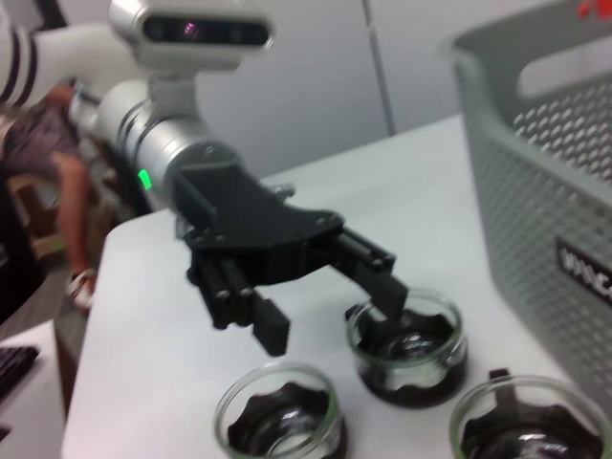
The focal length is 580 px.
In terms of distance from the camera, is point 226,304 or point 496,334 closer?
point 226,304

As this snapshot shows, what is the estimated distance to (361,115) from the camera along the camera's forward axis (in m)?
0.840

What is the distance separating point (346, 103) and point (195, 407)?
0.530m

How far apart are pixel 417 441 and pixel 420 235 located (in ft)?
0.751

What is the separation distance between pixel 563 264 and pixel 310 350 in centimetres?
20.1

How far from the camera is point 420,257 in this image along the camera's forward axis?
0.507 meters

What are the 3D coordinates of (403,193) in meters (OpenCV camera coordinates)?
(0.097, -0.042, 0.616)

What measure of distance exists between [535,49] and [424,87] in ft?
1.403

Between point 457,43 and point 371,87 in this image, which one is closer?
point 457,43

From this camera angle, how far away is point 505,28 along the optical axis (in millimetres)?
397

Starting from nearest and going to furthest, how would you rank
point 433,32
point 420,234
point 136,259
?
1. point 420,234
2. point 136,259
3. point 433,32

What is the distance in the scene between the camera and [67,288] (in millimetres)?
2272

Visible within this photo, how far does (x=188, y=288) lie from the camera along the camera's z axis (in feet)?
1.863

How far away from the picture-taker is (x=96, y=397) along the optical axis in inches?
18.20

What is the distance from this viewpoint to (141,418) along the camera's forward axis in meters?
0.429

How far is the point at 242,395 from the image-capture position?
14.46 inches

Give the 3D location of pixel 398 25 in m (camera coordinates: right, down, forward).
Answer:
(0.117, -0.281, 0.786)

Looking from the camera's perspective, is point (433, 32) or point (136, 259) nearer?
point (136, 259)

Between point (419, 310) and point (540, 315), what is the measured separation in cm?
8.0

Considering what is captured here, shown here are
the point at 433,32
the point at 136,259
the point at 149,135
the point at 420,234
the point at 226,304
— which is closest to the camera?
the point at 226,304

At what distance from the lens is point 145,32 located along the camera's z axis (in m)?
0.337

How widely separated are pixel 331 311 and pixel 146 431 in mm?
166

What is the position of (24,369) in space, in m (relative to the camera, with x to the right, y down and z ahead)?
(-0.444, 0.211, 0.905)
